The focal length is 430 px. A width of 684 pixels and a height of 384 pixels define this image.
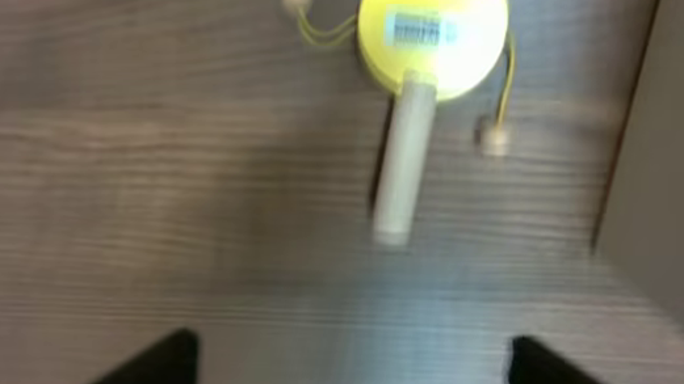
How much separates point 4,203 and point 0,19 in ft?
0.256

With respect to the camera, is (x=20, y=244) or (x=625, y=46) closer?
(x=625, y=46)

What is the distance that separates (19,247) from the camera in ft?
0.650

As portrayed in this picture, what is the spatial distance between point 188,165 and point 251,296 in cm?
6.3

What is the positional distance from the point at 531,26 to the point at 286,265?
132mm

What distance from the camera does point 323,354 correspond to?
19.2 cm

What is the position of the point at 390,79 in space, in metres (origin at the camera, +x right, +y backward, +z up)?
(0.017, -0.150, 0.040)

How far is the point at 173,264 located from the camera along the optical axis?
190mm

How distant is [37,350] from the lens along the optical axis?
21.2 cm

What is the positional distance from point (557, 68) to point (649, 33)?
0.032m

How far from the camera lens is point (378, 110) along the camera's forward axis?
0.532 ft

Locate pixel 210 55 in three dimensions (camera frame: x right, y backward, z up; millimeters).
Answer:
(-50, -165, 52)

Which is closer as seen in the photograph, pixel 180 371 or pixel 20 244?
pixel 180 371

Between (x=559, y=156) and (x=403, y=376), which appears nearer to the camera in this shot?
(x=559, y=156)

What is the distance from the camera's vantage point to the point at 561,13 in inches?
5.74

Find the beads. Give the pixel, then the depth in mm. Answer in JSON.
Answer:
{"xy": [496, 138], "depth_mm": 157}

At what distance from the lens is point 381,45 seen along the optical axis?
0.147 metres

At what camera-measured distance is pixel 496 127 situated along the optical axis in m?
0.156
